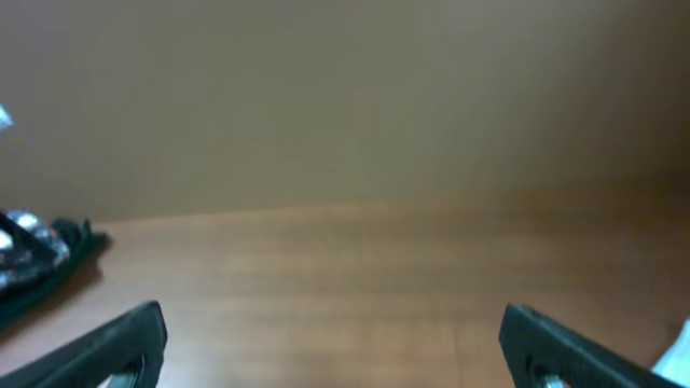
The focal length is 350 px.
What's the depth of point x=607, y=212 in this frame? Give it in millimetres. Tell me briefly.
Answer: That's 540mm.
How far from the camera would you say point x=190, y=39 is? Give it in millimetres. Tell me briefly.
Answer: About 551mm from the camera.
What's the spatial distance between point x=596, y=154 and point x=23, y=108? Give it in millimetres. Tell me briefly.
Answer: approx 1033mm
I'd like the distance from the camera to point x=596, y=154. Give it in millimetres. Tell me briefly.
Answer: Roughly 593mm from the viewpoint.
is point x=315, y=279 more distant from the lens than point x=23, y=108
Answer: no
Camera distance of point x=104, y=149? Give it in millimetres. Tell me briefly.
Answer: The camera is 675mm from point x=104, y=149.
